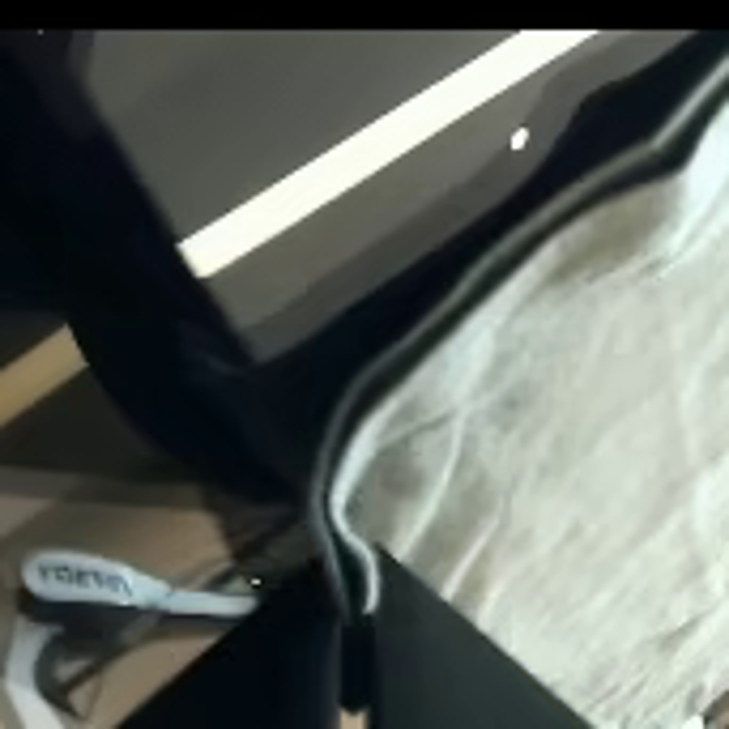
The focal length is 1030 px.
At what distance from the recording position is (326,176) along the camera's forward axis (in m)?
0.116

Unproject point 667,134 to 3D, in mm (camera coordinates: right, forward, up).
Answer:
(43, 149, 33)

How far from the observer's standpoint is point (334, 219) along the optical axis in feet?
0.397

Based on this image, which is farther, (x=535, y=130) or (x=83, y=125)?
(x=535, y=130)

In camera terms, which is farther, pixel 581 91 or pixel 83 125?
pixel 581 91

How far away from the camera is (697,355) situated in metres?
0.212

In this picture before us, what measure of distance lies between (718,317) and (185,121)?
13.7 centimetres

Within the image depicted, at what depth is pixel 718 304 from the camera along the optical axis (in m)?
0.200

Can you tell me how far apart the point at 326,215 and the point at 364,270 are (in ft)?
0.042

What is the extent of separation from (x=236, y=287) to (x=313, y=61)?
1.09 inches

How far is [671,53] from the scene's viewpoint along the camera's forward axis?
0.457ft

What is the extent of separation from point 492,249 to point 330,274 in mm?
28

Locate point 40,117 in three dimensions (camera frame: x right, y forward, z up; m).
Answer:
(-0.028, 0.089, 0.022)

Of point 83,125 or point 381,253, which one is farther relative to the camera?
point 381,253

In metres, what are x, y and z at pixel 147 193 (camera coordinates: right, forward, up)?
(-0.022, 0.102, 0.017)

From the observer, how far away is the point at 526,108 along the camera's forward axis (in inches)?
5.07

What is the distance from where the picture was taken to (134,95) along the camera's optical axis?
94 mm

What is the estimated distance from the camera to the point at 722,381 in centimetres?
23.3

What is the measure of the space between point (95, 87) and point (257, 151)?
0.021m

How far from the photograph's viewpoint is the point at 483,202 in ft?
0.446

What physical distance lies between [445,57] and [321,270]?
29mm
